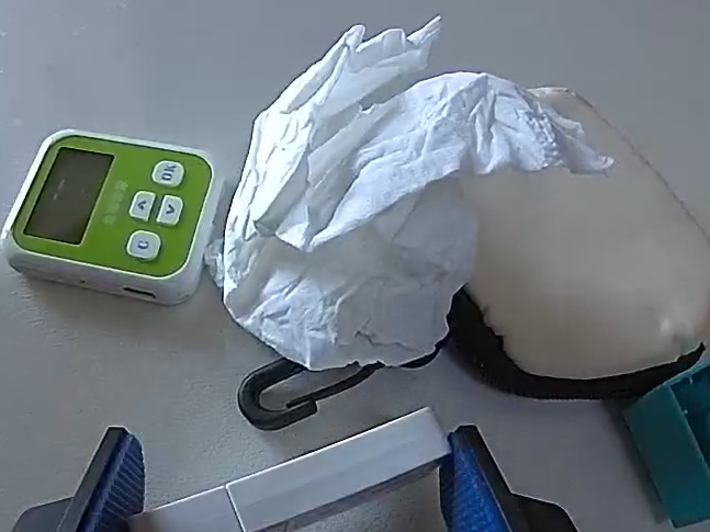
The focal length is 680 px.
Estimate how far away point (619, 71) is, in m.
0.202
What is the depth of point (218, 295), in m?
0.151
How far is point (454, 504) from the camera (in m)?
0.110
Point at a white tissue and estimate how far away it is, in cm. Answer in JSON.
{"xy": [379, 183], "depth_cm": 10.2}
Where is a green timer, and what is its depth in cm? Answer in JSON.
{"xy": [110, 213], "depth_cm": 14.9}
